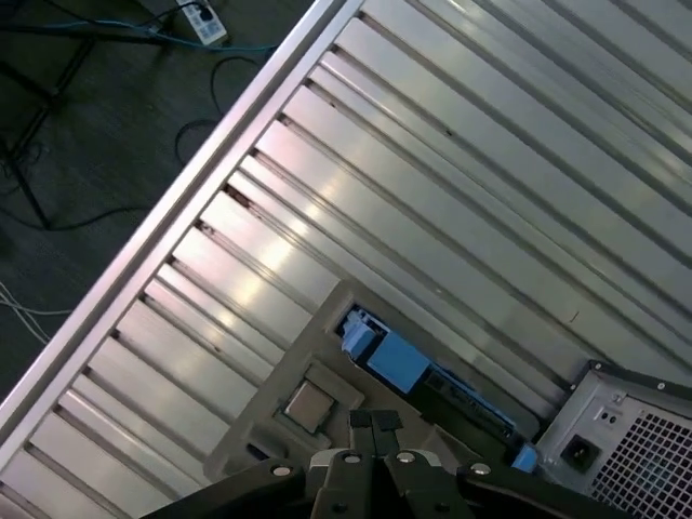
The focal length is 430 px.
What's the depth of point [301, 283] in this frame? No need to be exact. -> 0.38 metres, roughly.
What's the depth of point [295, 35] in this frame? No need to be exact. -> 0.38 metres, roughly.
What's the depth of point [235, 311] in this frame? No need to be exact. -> 0.38 metres, roughly.
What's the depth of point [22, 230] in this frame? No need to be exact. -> 1.19 metres, roughly.
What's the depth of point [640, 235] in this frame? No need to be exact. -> 0.39 metres, roughly.
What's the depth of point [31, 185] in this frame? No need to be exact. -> 1.19 metres, roughly.
